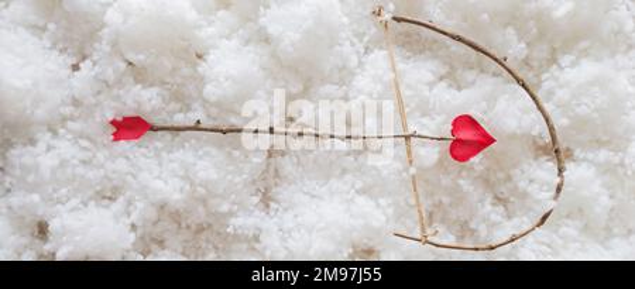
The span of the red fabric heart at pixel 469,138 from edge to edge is 4.1 centimetres.
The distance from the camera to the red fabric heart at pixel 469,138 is 96.1 centimetres.
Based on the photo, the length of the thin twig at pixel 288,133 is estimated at 26.7 centimetres.
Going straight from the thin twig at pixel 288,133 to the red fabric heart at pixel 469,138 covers 16.2 centimetres.
